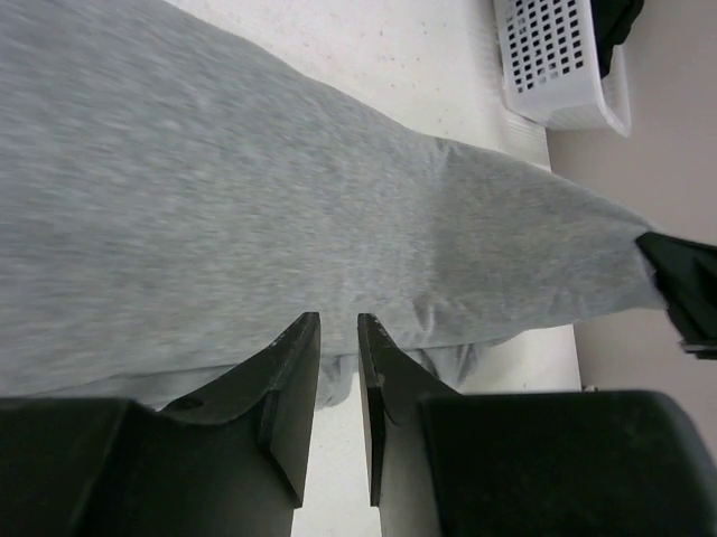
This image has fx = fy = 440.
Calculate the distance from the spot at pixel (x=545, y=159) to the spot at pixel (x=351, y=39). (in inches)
Estimated: 16.9 inches.
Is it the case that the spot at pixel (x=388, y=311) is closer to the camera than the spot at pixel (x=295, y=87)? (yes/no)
No.
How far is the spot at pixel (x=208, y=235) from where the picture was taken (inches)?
I'd say 8.1 inches.
